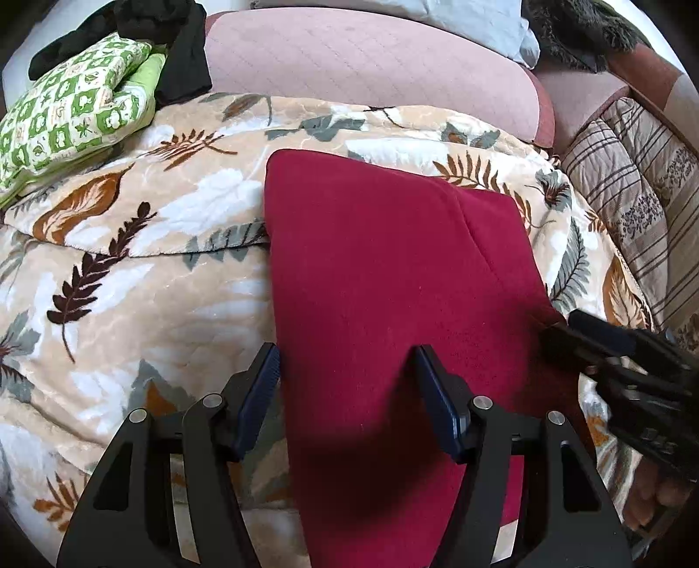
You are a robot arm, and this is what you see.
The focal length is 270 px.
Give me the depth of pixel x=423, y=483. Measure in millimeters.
~93 mm
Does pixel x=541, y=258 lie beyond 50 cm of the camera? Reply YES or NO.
NO
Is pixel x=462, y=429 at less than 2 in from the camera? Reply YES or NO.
NO
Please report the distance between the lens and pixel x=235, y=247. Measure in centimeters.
~20.0 cm
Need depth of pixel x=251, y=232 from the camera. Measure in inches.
~7.6 in
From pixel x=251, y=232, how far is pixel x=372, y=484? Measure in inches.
~7.1 in
